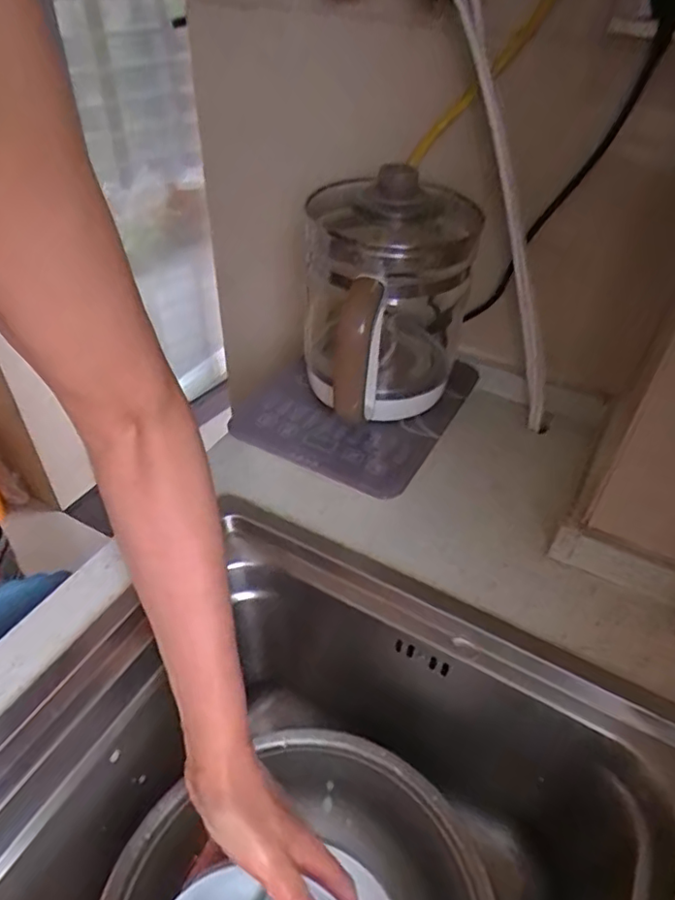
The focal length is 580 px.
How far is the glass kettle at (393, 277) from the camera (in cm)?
52.4
